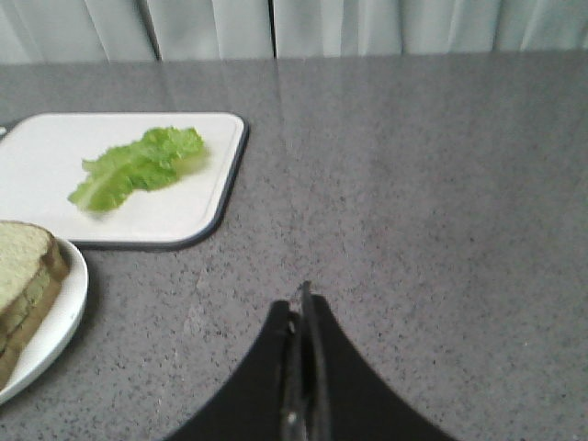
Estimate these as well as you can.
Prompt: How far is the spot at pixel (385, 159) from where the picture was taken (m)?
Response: 0.500 meters

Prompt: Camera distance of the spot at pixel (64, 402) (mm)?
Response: 312 millimeters

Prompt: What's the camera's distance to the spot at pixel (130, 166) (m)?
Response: 0.480 meters

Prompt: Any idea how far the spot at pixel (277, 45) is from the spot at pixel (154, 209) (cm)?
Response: 38.3 centimeters

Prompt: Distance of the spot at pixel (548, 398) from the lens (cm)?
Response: 29.5 centimeters

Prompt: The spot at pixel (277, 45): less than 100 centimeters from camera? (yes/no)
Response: Yes

